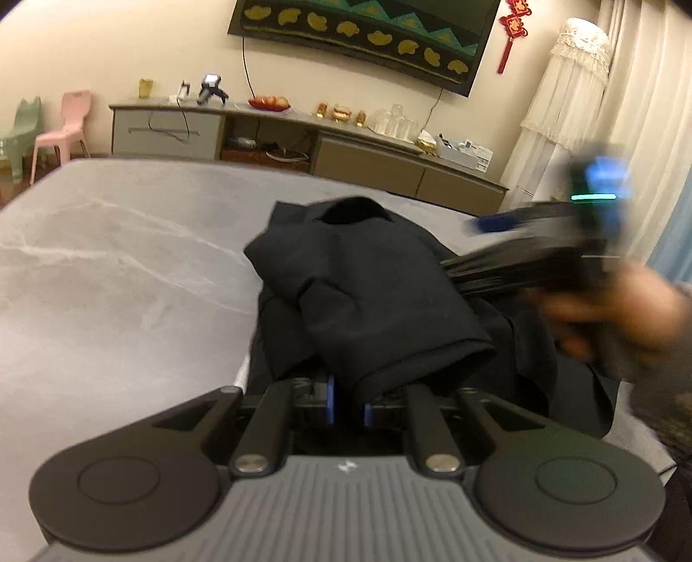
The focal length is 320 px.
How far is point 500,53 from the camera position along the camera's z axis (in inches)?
59.76

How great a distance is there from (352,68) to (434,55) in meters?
0.490

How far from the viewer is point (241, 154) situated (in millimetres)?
1510

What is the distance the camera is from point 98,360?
18.6 centimetres

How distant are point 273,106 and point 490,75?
1415 millimetres

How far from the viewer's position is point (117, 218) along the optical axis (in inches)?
13.04

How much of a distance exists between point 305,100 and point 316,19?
52.0 centimetres

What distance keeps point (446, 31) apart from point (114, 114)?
6.212 feet

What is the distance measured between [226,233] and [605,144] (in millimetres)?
2263

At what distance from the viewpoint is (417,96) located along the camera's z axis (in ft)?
5.575

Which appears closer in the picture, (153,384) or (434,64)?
(153,384)

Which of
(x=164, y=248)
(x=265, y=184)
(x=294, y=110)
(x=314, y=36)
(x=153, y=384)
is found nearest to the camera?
(x=153, y=384)

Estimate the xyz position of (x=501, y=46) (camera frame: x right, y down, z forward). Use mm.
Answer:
(1009, -1639, 1482)

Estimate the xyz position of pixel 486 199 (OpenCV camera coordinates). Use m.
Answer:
(0.849, -0.587, 1.805)

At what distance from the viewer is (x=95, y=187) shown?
0.374m

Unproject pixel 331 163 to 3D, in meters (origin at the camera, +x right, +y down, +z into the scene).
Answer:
(-0.082, -0.676, 1.568)

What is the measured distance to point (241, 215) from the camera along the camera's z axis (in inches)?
16.41

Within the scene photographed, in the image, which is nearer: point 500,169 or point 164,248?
point 164,248

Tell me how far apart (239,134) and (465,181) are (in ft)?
4.308

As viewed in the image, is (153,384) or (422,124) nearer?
(153,384)

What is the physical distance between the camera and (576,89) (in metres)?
1.294

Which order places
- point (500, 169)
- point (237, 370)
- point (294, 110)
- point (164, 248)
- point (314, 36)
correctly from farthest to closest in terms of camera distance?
1. point (500, 169)
2. point (294, 110)
3. point (314, 36)
4. point (164, 248)
5. point (237, 370)

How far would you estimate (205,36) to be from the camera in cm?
125.3
